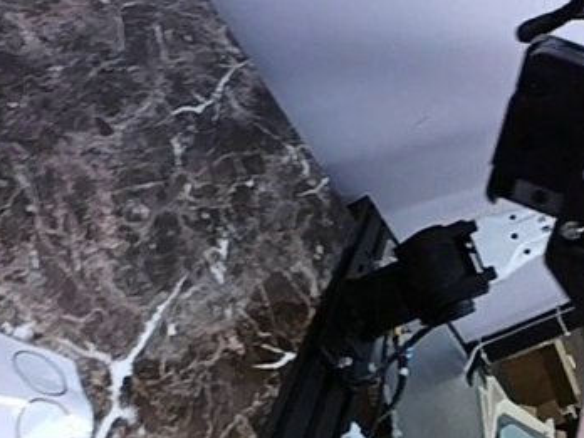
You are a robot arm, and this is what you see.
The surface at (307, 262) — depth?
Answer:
The camera is 56.6 centimeters from the surface at (307, 262).
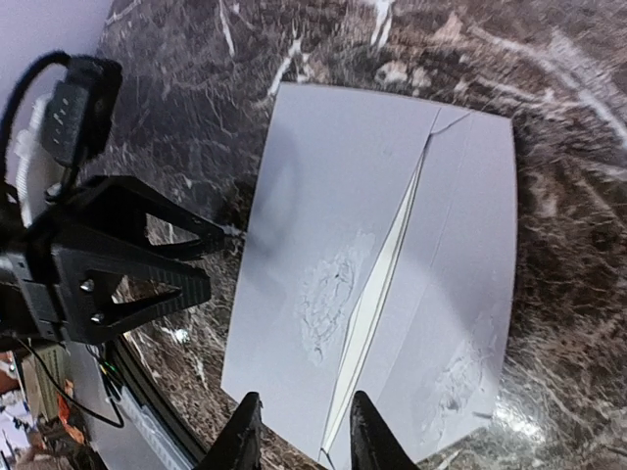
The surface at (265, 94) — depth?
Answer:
The camera is 19.4 centimeters from the surface at (265, 94).
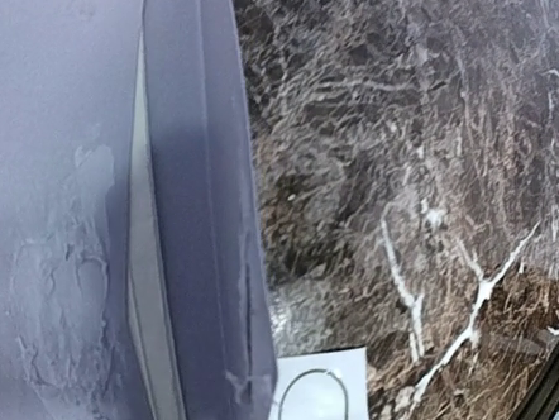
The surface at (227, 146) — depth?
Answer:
The camera is 12.8 centimeters from the surface at (227, 146).
